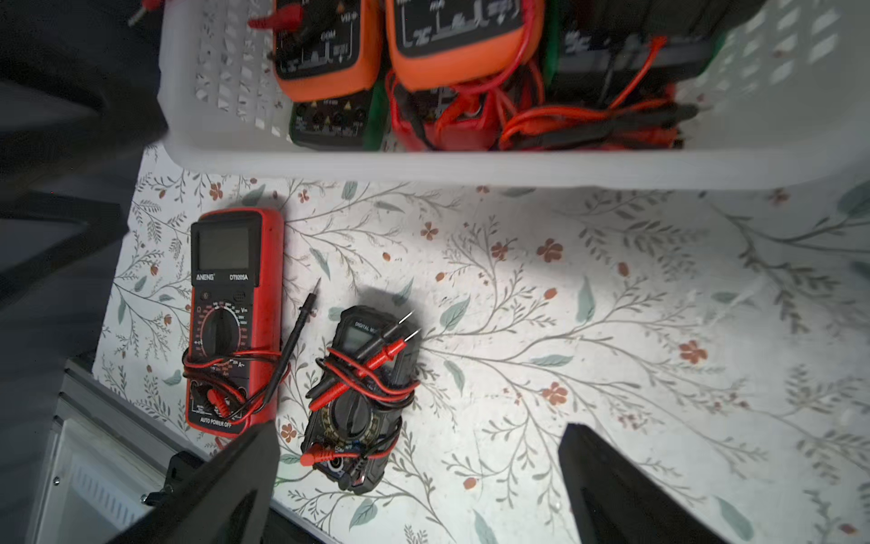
(1) Can you tell me how I should move the hand, sideways, vertically and forward or back, to get to the orange multimeter seen at (454,40)?
Solution: Right by 1.5 cm, then up by 11.5 cm, then forward by 12.5 cm
(2) If the gripper were to line up with the black multimeter seen at (355,422), would it shift left or right?
Solution: Left
(3) In 3D, how far are the fingertips from the red multimeter seen at (237,239)?
Solution: 25.3 cm
(4) How far in front of the end effector tip, along its axis, is the black multimeter seen at (355,422)?
Solution: 9.4 cm
